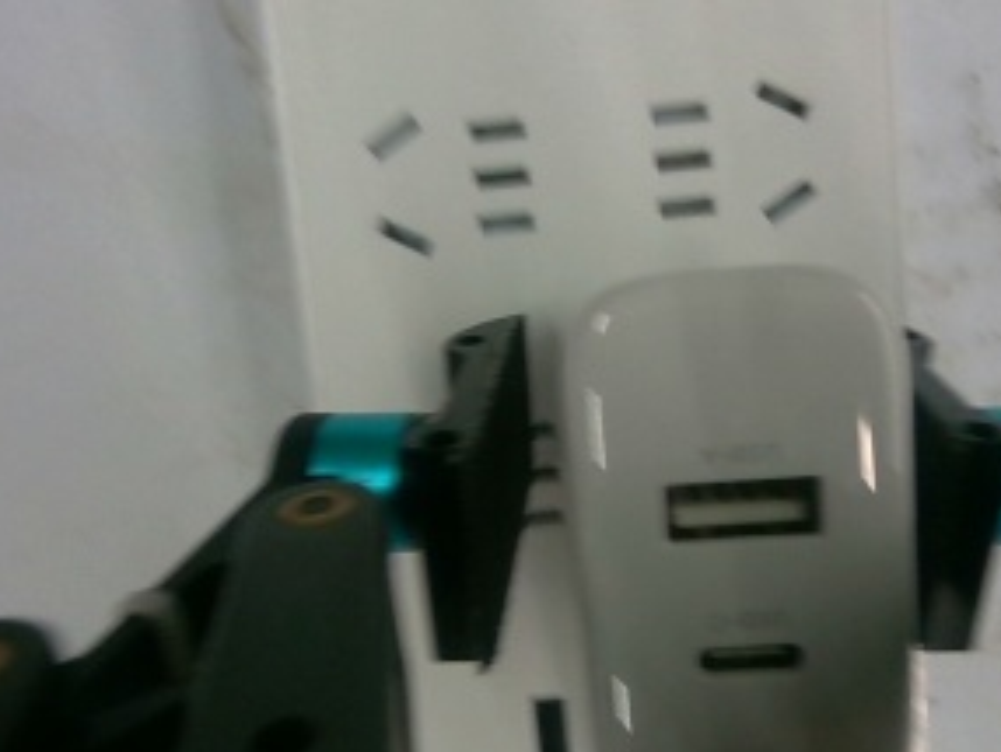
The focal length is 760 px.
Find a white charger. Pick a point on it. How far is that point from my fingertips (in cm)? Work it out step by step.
Where the fingertips would meet: pixel (678, 463), depth ≈ 11.2 cm
White charger: pixel (733, 526), depth ≈ 7.9 cm
Ahead = object depth − fingertip depth = 7.9 − 11.2 = -3.3 cm
Right of the fingertips ≈ 0.3 cm
Down from the fingertips ≈ 0.5 cm
Total distance = √(ahead² + right² + down²) = √((-3.3)² + 0.3² + 0.5²) = 3.4 cm
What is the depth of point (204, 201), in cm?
13.5
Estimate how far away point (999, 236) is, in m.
0.135
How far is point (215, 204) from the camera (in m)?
0.135
